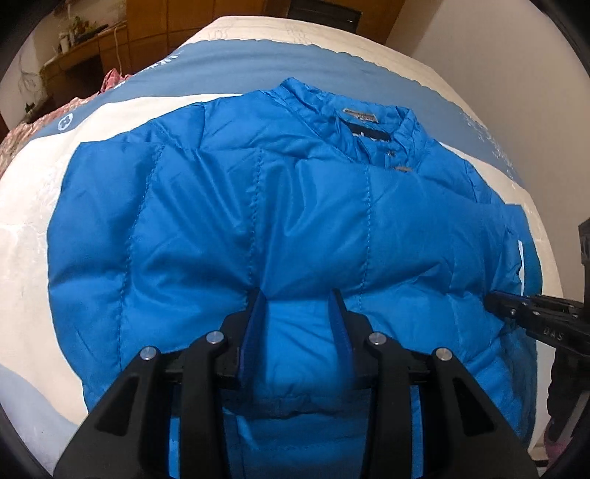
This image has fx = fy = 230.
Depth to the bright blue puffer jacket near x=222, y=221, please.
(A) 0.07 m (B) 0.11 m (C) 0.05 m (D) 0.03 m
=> B
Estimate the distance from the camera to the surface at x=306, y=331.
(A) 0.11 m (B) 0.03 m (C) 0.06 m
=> A
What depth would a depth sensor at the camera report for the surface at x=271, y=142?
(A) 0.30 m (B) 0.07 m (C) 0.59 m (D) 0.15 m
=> D
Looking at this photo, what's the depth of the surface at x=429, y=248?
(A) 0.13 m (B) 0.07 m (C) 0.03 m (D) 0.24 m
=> A
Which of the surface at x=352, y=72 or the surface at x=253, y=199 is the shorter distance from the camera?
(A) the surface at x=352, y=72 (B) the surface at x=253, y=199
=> B
